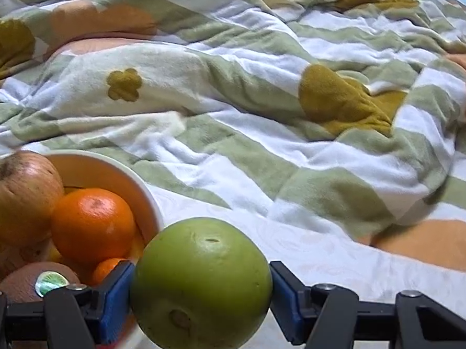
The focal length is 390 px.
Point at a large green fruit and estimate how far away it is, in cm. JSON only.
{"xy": [200, 292], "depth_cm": 10.6}
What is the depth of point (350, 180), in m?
0.436
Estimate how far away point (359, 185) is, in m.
0.432
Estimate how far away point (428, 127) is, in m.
0.496
